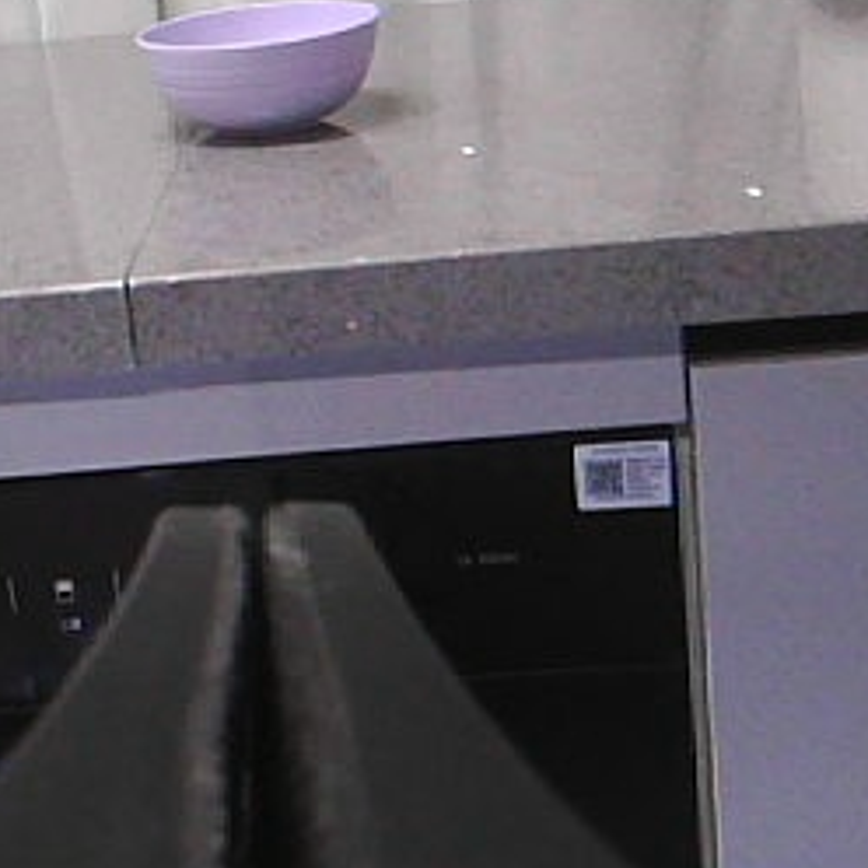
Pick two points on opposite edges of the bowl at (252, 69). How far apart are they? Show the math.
Actual span ≈ 11.6 cm
Endpoints: (155, 78), (368, 59)
Span in pixels = √((368 − 155)² + (78 − 59)²) = 214 px
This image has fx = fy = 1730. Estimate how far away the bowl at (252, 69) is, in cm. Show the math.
Distance from the camera = focal length × actual span ÷ span in pixels = 1730 × 11.6 ÷ 214 = 93.8 cm
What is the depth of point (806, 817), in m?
0.80
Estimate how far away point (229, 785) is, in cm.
8.2
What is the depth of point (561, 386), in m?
0.75
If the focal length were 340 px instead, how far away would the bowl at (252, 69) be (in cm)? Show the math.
Distance from the camera = focal length × actual span ÷ span in pixels = 340 × 11.6 ÷ 214 = 18.4 cm
